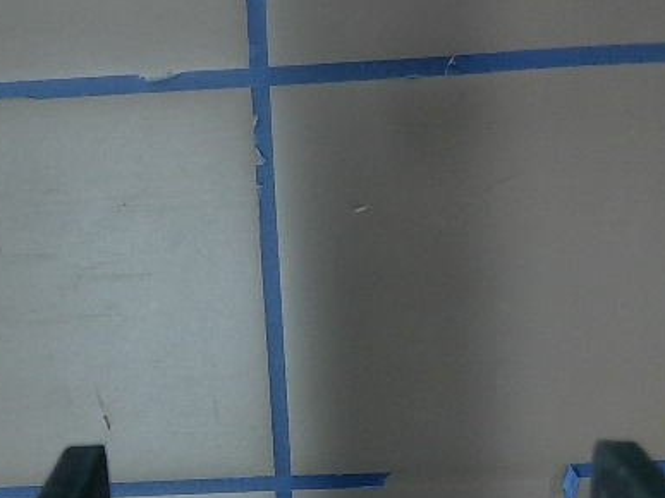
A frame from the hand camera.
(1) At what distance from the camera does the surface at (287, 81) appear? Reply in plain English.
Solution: The camera sees the surface at (287, 81) at a depth of 42.2 cm.
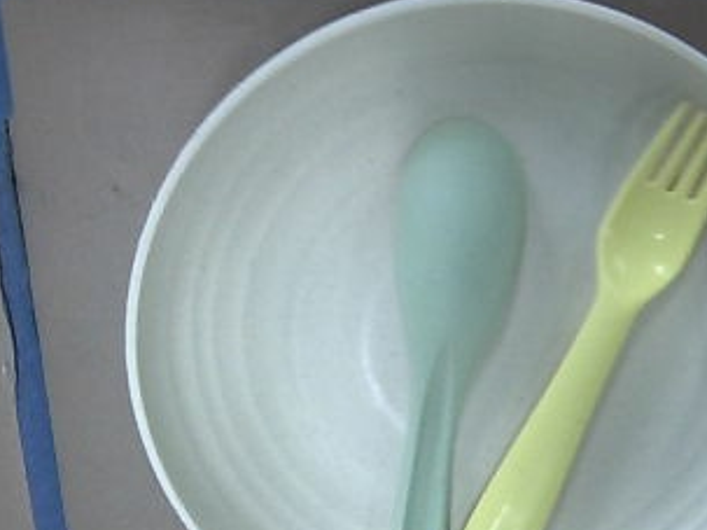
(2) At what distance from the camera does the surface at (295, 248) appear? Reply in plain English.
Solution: The camera sees the surface at (295, 248) at a depth of 31.3 cm.
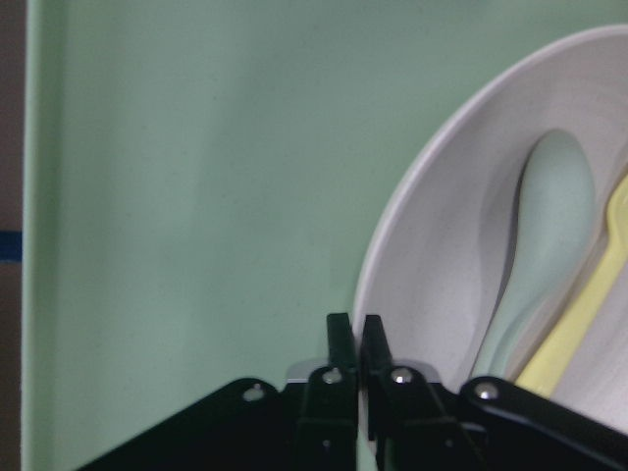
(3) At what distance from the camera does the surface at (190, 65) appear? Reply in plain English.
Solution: The camera sees the surface at (190, 65) at a depth of 14.4 cm.
